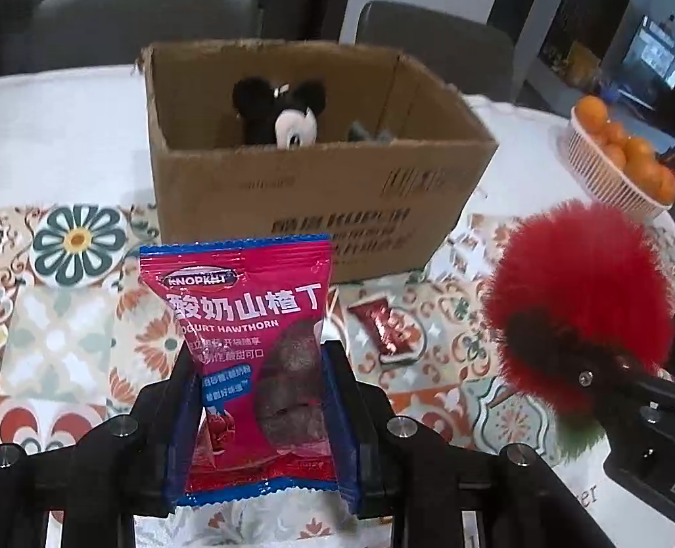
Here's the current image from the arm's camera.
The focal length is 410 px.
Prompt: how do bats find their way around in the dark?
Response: most bats use echolocation, making high-pitched sounds and listening for the echoes.

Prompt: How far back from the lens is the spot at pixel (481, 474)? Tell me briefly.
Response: Approximately 74 mm.

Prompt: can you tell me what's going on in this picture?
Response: a black gripper is holding up a snack packet over a patterned tablecloth, with an open cardboard box, a basket of fruit and something red and fluffy nearby.

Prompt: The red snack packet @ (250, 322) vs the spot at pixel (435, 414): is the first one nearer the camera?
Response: Yes.

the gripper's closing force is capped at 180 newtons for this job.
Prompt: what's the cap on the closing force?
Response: 180 newtons

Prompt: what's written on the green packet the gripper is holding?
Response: it's pink, not green, and says yogurt hawthorn

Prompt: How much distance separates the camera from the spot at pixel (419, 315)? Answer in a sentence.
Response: It's about 359 mm away.

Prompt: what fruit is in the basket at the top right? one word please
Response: oranges

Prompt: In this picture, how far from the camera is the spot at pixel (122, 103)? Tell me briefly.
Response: Somewhere near 433 mm.

